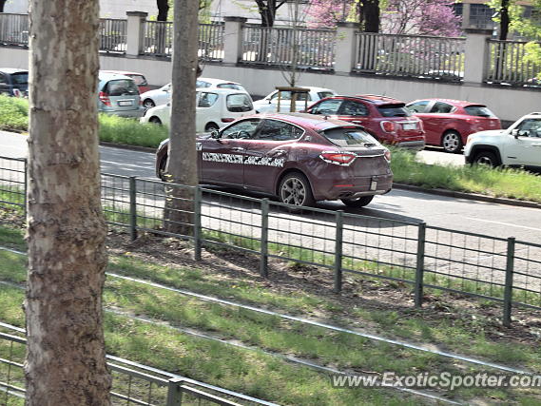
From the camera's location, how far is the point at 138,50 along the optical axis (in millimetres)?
45168

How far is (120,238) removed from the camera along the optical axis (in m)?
13.3

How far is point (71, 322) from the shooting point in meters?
4.60

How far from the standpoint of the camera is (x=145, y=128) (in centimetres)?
2552

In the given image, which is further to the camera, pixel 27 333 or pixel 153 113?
pixel 153 113

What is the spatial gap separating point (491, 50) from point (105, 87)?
13733 mm

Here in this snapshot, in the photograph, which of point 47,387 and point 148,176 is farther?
point 148,176

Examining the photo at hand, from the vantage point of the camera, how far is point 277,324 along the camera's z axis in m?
9.17

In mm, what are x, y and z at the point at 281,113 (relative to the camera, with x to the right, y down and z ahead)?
(206, -1613, 17598)

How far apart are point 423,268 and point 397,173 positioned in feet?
35.6

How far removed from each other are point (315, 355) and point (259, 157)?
8.81m

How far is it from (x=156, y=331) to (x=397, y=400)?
2.48 m

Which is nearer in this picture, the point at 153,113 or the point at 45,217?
the point at 45,217

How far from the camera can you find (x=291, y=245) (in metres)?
11.3

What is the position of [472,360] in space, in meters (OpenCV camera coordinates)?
(1.69, 1.33, 8.22)

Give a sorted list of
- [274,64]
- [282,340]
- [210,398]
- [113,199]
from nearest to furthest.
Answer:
[210,398], [282,340], [113,199], [274,64]

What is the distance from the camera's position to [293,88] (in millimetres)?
25308

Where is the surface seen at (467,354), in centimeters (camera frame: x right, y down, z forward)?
(171, 131, 849)

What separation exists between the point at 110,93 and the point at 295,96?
723 cm

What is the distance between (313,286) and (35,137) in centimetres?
675

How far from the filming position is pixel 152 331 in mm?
8666

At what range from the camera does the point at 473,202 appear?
62.1 feet

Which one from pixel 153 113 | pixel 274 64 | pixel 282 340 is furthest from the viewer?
pixel 274 64
